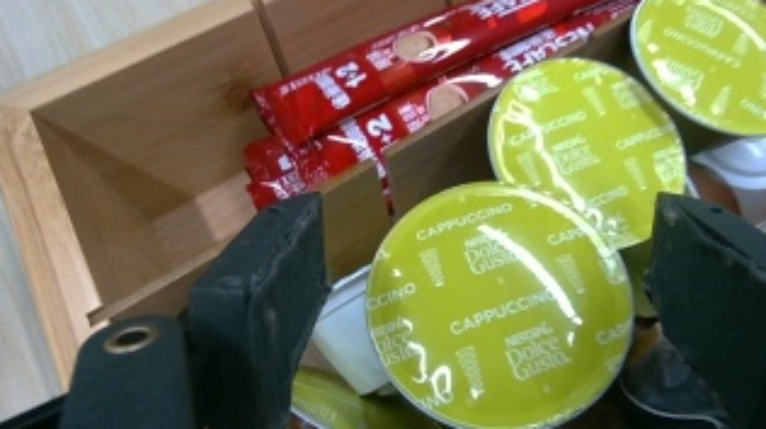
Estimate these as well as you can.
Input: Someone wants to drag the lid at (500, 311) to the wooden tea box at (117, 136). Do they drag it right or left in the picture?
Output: Left
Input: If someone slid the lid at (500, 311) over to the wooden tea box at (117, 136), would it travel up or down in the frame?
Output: Up
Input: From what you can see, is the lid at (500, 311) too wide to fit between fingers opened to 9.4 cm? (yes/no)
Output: No
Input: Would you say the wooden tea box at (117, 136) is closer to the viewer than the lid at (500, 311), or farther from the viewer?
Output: Farther
